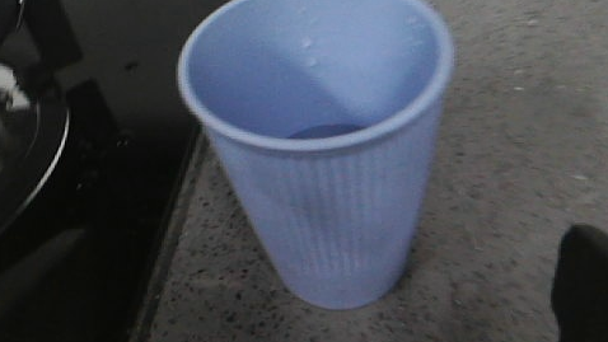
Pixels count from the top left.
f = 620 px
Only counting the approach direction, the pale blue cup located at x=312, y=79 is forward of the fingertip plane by 5.1 inches.
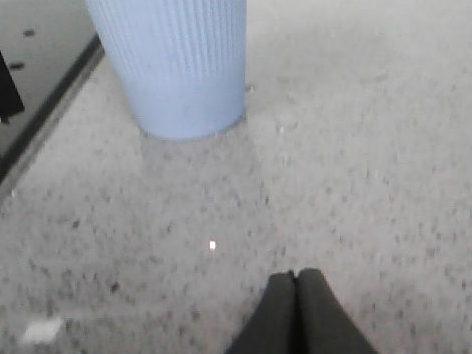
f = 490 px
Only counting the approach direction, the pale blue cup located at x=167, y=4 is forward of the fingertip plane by 4.2 inches.
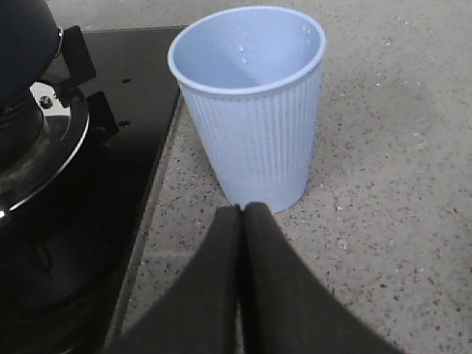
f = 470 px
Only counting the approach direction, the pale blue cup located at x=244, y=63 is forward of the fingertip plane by 7.4 inches.
